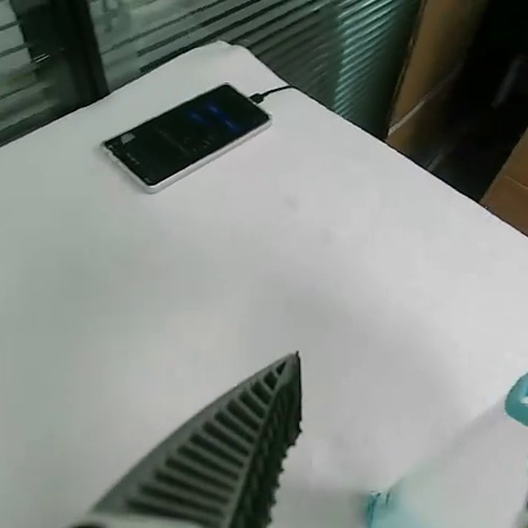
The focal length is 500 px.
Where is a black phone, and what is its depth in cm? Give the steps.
Location: (187, 133)
Edge pixels: (125, 166), (254, 103)
Size in the image = sqrt((254 - 125)^2 + (166 - 103)^2) = 144 px
Physical size: about 13.4 cm
Distance = focal length * physical size / size in the image = 500 * 13.4 / 144 = 46.5 cm
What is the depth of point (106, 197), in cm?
41.0
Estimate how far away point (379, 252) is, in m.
0.44
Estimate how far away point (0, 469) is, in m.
0.32
